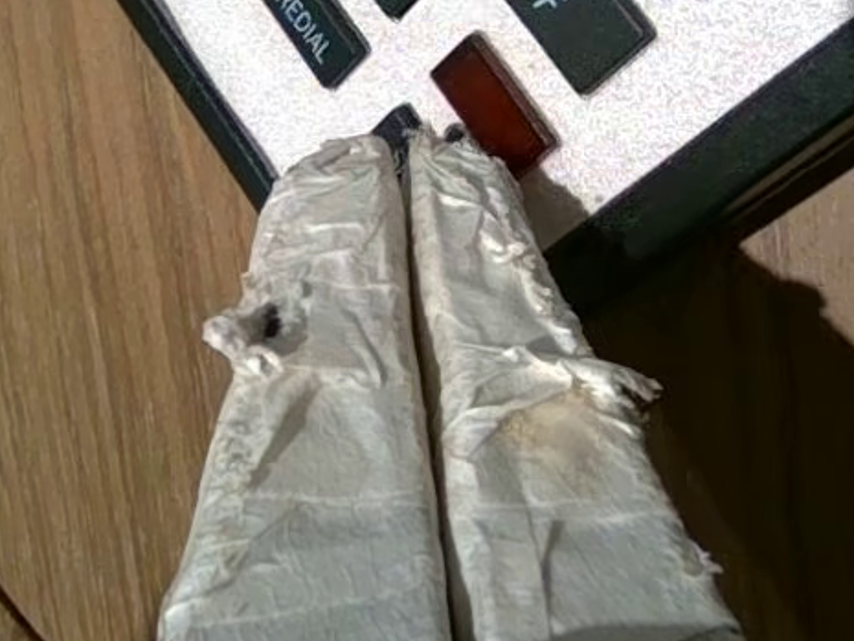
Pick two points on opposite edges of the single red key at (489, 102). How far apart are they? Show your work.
Physical size ≈ 1.5 cm
Edges: (454, 52), (534, 166)
Size in pixels = sqrt((534 - 454)^2 + (166 - 52)^2) = 139 px
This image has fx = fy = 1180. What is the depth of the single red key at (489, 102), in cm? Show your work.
Distance = focal length * physical size / size in pixels = 1180 * 1.5 / 139 = 12.7 cm
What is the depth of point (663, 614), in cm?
7.3
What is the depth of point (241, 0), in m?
0.15
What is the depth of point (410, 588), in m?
0.07
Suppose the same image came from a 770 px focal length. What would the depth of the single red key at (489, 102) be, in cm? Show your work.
Distance = focal length * physical size / size in pixels = 770 * 1.5 / 139 = 8.3 cm
